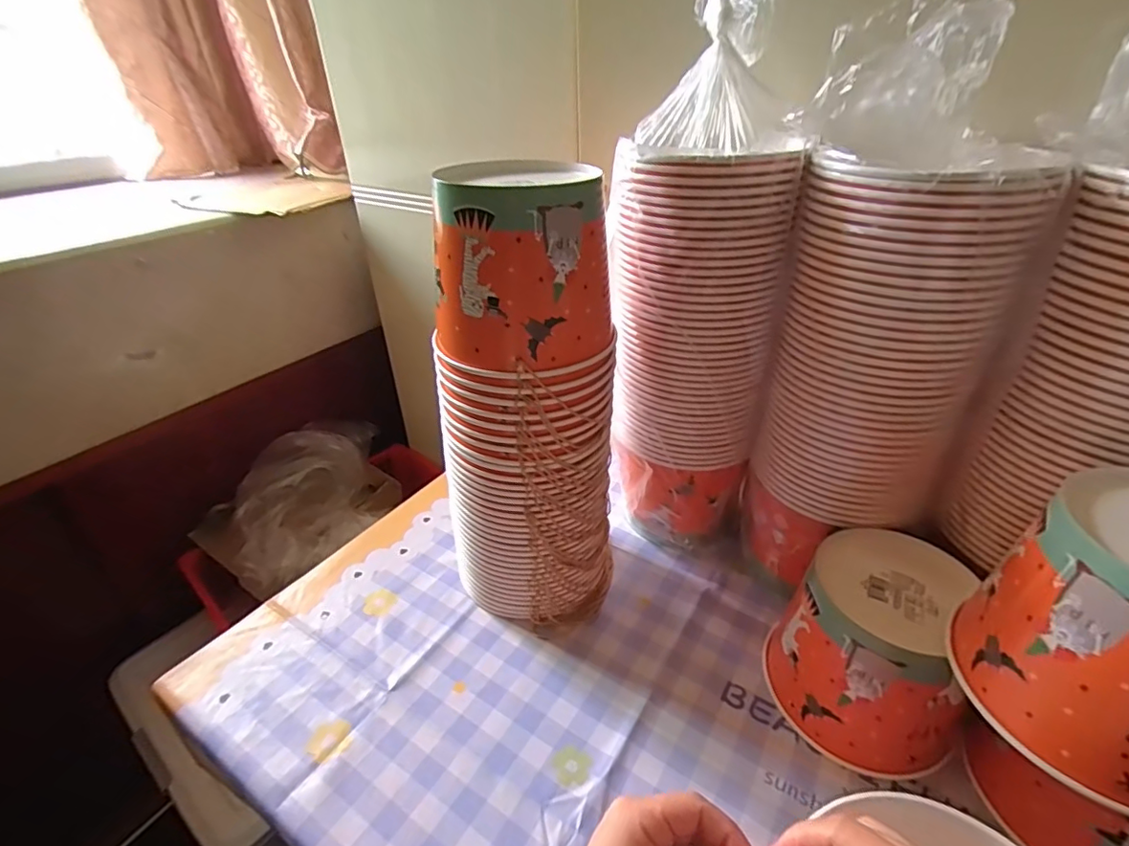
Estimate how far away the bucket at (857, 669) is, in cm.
46.4
